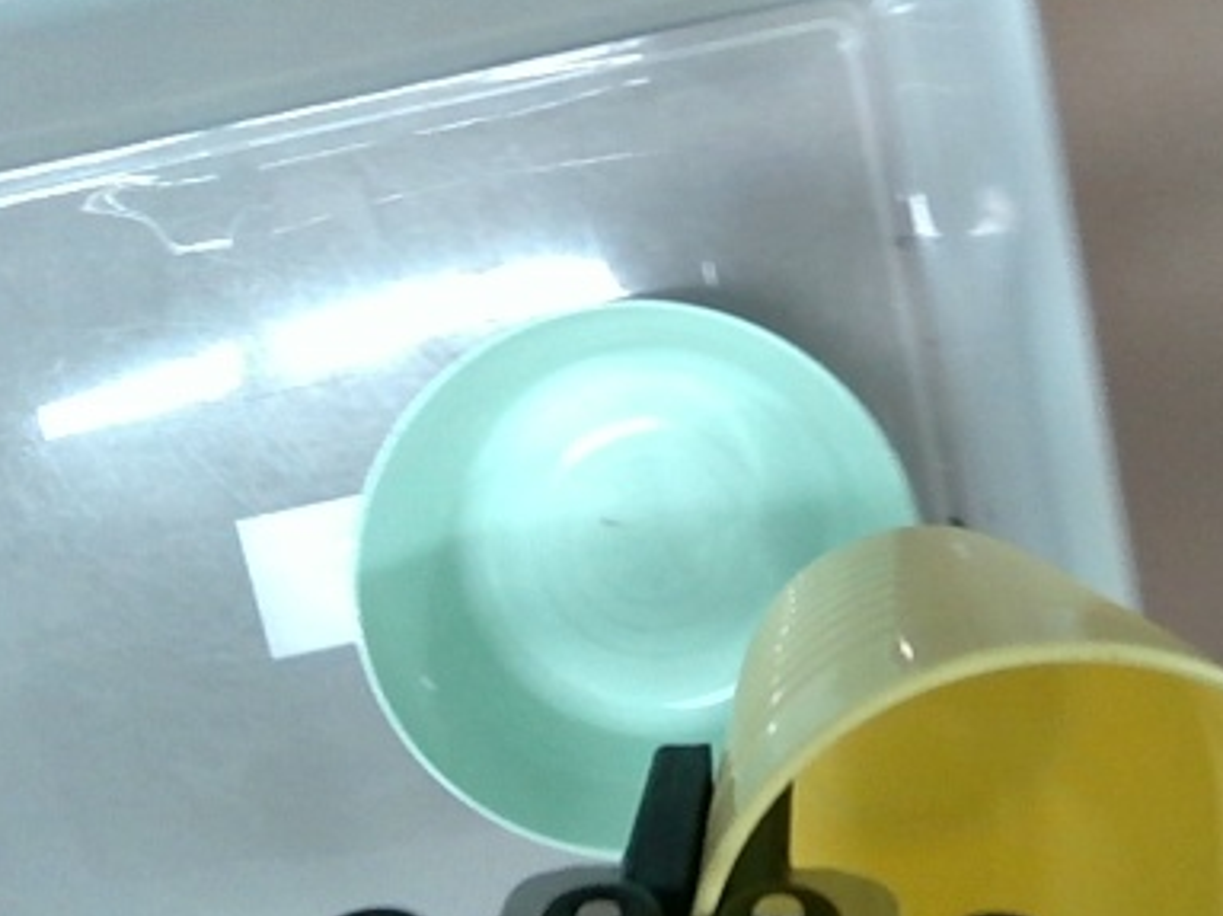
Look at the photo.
Does the white label have a width larger than 13 mm? Return a boolean.
true
quick one: does the mint-green bowl located at (598, 547) move right or left to get to the white label?
left
Which way does the yellow cup need to move relative to the camera to reach the mint-green bowl located at (598, 547), farther or closer?
farther
With the yellow cup as the destination, does the white label travel closer to the camera or farther from the camera?
closer
